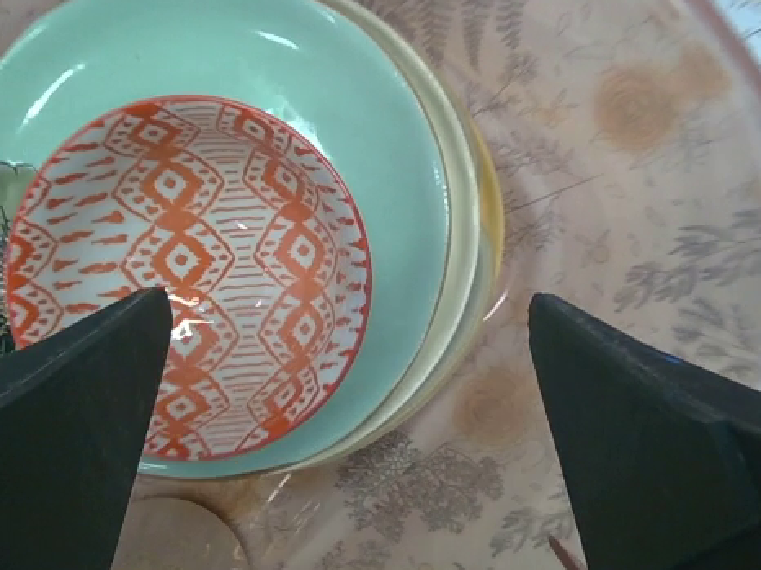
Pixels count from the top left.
**Question:** Operator check: the small red-and-blue patterned bowl at (186, 283) left or right of TCP?
**Answer:** left

**Question:** Which lies nearer to the arm's fingertips, the plastic bin at (734, 160) or the large mint-green plate at (333, 80)?
**Answer:** the large mint-green plate

